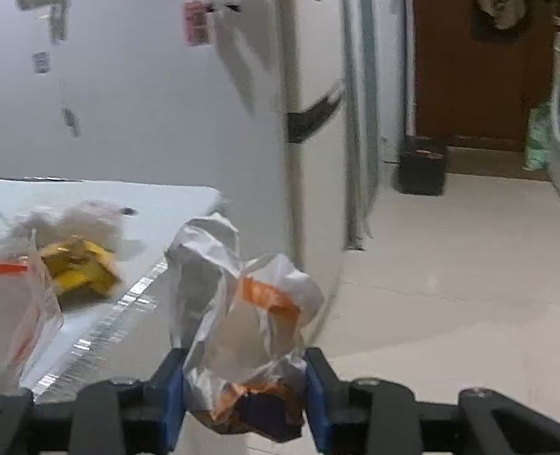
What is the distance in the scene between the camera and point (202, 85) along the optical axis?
1.121 m

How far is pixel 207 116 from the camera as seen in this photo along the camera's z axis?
1.153 metres

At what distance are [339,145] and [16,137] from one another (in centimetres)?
99.6

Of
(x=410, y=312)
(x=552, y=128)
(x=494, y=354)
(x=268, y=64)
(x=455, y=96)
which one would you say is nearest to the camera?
(x=268, y=64)

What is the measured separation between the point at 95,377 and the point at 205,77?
0.883m

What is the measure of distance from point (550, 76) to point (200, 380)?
3.137 m

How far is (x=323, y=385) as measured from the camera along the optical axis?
4.30 inches

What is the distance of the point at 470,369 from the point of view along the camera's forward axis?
4.400 feet

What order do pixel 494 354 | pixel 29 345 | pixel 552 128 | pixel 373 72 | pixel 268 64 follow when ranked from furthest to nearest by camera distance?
pixel 552 128 → pixel 373 72 → pixel 494 354 → pixel 268 64 → pixel 29 345

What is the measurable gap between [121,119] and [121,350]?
95.1 centimetres

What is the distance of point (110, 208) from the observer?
0.471 metres

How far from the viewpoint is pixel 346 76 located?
1597mm

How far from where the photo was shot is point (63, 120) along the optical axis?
1.276m

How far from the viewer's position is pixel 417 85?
2.905m

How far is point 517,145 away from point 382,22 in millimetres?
1171

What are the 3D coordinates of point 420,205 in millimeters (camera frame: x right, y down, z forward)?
(666, -103, 2358)

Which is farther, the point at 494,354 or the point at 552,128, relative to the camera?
the point at 552,128

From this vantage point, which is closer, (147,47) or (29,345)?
(29,345)

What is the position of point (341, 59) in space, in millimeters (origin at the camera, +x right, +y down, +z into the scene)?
(188, -507, 1475)

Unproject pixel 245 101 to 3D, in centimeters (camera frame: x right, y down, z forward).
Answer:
(-7.5, -28.1, 111.2)

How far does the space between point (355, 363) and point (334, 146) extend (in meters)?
0.641

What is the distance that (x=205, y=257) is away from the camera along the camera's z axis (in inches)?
5.62

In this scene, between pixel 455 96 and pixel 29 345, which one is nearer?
pixel 29 345
